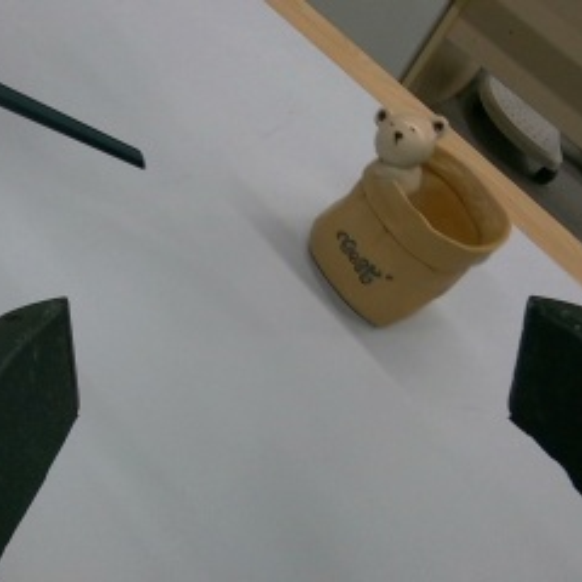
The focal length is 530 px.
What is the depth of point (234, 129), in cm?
36.0
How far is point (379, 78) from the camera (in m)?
0.520
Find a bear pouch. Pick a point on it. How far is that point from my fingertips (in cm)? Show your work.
Where the fingertips would meet: pixel (288, 321), depth ≈ 11.2 cm
Bear pouch: pixel (398, 241), depth ≈ 25.7 cm
Forward = object depth − fingertip depth = 25.7 − 11.2 = 14.5 cm
Right of the fingertips ≈ 6.6 cm
Down from the fingertips ≈ -3.0 cm
Straight-line distance = √(forward² + right² + down²) = √(14.5² + 6.6² + (-3.0)²) = 16.2 cm
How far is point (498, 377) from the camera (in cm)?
31.3
